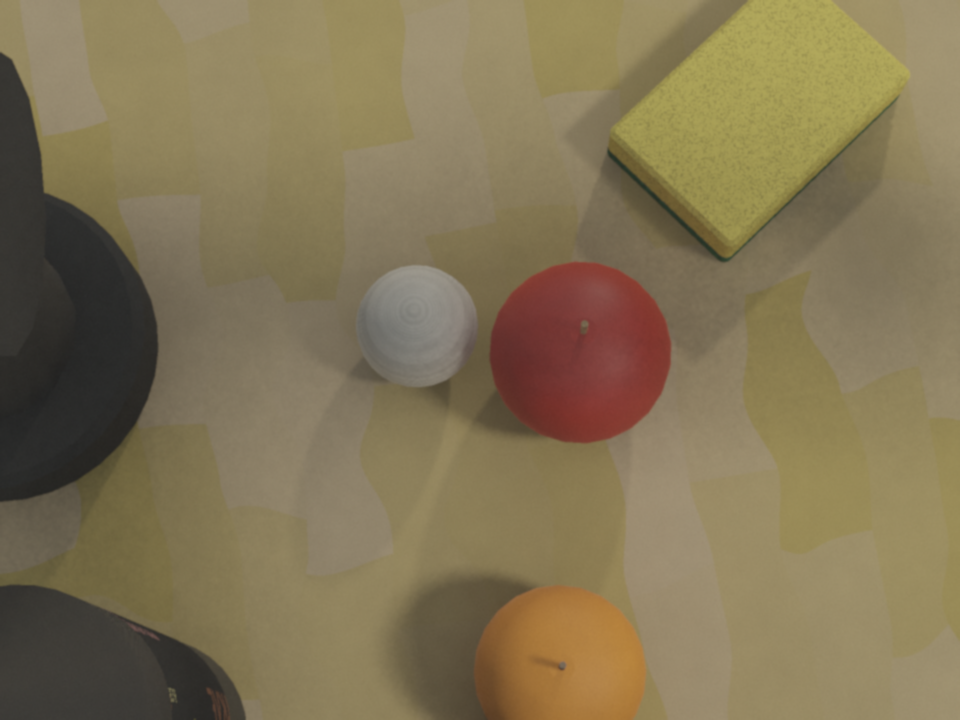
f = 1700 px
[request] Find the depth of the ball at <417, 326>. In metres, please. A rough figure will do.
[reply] 0.64 m
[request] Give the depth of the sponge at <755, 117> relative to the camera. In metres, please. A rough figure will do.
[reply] 0.68 m
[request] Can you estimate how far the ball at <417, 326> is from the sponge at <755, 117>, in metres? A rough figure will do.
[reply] 0.16 m
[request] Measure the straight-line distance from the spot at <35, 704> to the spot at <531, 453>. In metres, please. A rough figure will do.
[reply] 0.28 m
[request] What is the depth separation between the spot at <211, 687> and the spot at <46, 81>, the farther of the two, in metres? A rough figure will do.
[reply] 0.13 m
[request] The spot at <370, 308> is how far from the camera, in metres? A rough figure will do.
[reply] 0.65 m
